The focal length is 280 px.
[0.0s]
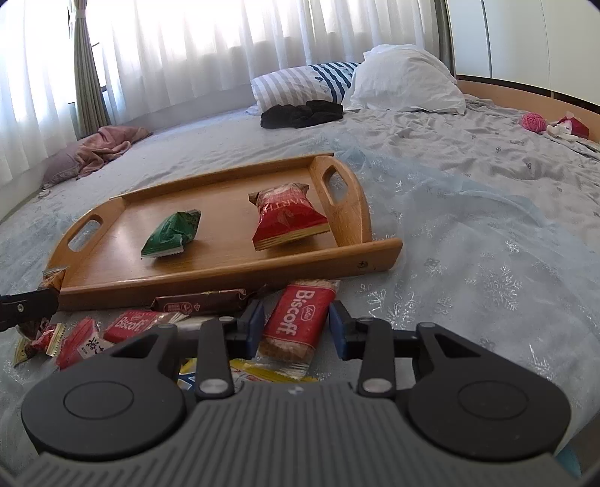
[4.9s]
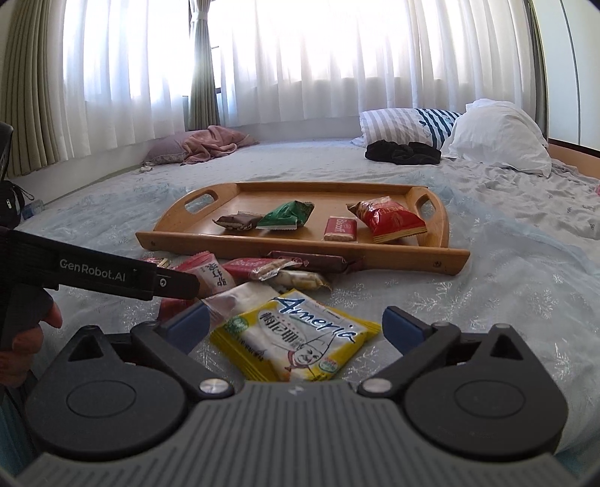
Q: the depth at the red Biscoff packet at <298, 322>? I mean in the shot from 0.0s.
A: 13.3 cm
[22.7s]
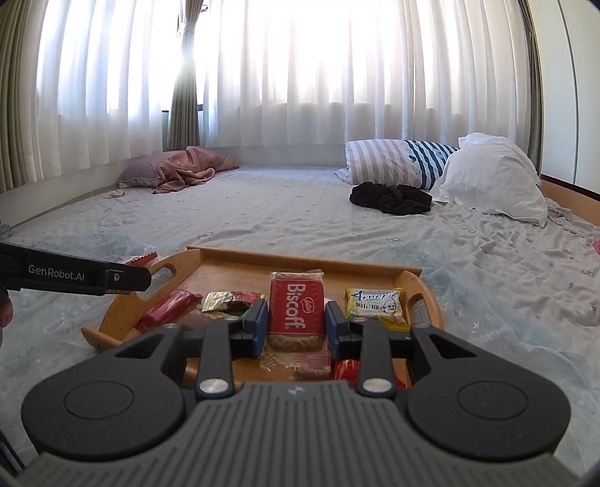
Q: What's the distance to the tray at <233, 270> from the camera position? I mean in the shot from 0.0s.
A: 19.2 cm
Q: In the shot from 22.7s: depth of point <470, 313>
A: 29.4 cm
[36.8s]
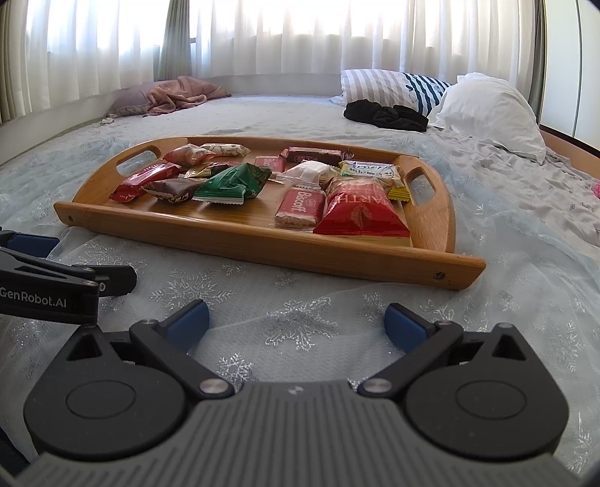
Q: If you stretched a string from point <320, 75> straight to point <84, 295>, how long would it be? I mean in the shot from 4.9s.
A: 178.8 cm
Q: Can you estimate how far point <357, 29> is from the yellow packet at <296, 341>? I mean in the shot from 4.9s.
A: 188.6 cm
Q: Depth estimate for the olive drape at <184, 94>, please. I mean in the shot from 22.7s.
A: 151.3 cm
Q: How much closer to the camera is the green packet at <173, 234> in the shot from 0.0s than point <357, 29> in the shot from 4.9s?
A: 112.7 cm
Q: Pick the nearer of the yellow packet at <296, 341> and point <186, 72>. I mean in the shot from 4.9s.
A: the yellow packet at <296, 341>
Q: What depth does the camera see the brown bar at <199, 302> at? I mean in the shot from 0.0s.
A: 17.4 cm
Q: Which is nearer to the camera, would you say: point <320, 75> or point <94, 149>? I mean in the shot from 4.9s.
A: point <94, 149>
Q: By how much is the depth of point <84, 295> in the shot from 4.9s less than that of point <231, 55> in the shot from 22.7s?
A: 129.1 cm
